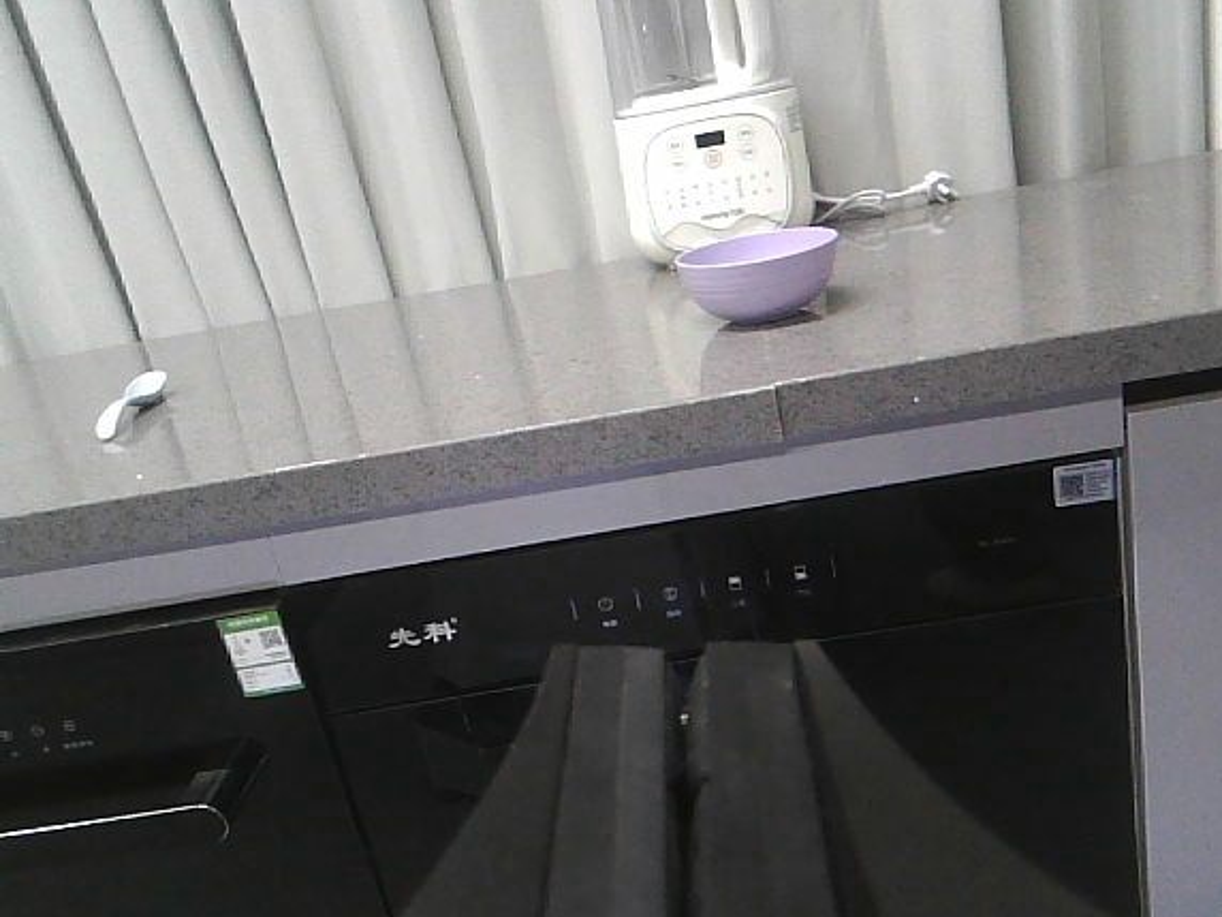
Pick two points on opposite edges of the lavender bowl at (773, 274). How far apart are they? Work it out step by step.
True size ≈ 11.5 cm
Edges: (689, 289), (832, 265)
Size in pixels = √((832 - 689)² + (289 - 265)²) = 145 px
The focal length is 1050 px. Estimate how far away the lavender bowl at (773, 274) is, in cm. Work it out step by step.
Depth = focal length · true size / size in pixels = 1050 · 11.5 / 145 = 83.3 cm
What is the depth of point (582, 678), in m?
0.105
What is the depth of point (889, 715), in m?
0.791
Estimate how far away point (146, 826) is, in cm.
76.9
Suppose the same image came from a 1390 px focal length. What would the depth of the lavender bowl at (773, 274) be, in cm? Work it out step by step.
Depth = focal length · true size / size in pixels = 1390 · 11.5 / 145 = 110.2 cm
